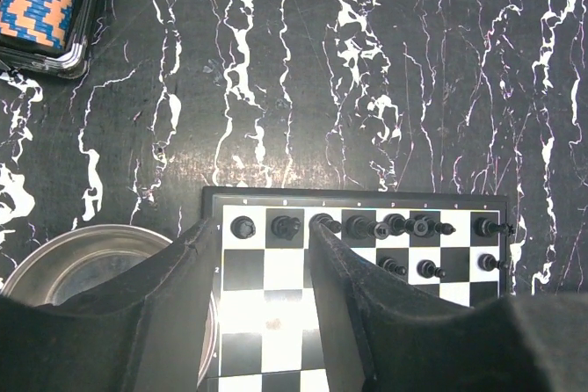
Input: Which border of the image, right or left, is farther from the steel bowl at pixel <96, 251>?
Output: right
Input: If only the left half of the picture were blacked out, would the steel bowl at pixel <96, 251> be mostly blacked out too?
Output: yes
